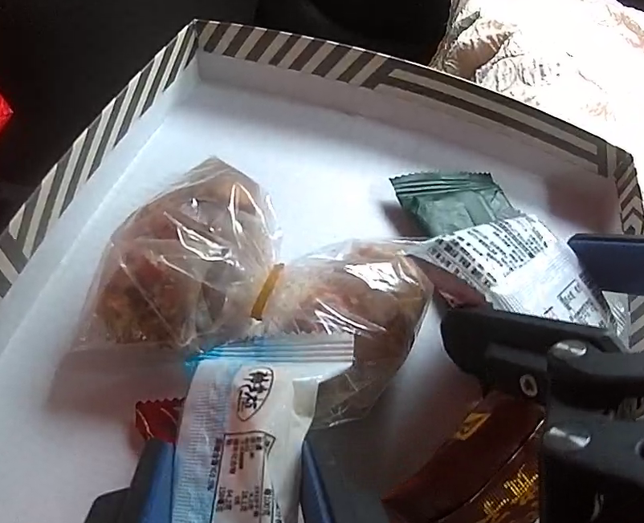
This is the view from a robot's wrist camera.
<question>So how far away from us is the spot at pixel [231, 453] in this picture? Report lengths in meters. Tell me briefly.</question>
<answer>About 0.103m from the camera.</answer>
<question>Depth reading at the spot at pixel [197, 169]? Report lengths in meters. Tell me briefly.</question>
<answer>Its depth is about 0.167m.</answer>
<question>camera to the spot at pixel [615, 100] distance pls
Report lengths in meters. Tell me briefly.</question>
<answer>0.293m, roughly.</answer>
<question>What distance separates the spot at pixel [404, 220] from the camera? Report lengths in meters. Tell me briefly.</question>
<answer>0.197m.</answer>
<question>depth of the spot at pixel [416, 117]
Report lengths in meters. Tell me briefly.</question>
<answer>About 0.223m from the camera.</answer>
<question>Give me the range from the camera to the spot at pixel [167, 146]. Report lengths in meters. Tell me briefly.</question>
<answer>It's about 0.209m away.</answer>
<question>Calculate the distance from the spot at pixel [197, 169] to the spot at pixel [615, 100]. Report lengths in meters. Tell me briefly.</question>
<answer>~0.296m</answer>
